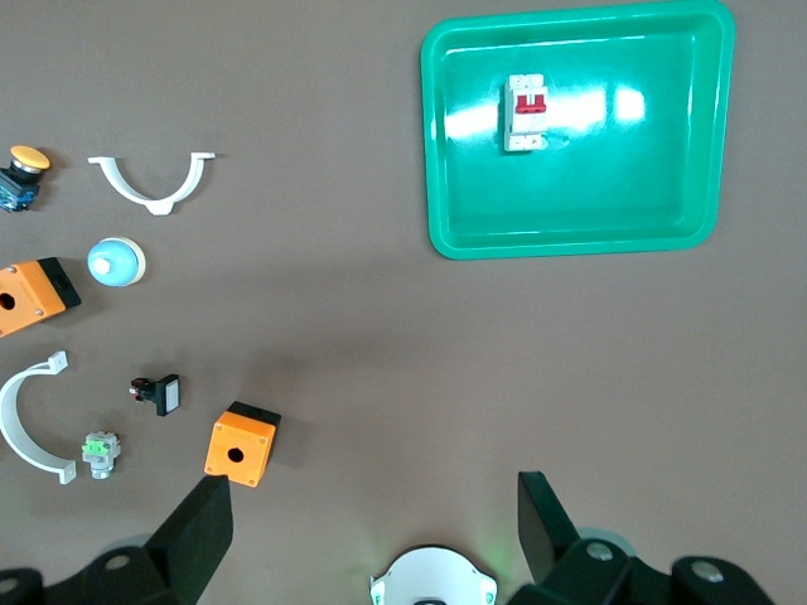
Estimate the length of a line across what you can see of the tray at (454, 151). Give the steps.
Physical span ≈ 33.6 cm
Edges: (424, 137), (725, 123)
Span in pixels = √((725 - 424)² + (137 - 123)²) = 301 px
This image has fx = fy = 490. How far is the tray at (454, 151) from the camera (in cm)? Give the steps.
Depth = focal length · physical span / span in pixels = 490 · 33.6 / 301 = 54.7 cm
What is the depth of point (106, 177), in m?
0.615
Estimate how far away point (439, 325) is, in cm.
63.8
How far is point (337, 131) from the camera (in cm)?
58.7
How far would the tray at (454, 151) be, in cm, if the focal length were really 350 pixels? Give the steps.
Depth = focal length · physical span / span in pixels = 350 · 33.6 / 301 = 39.1 cm
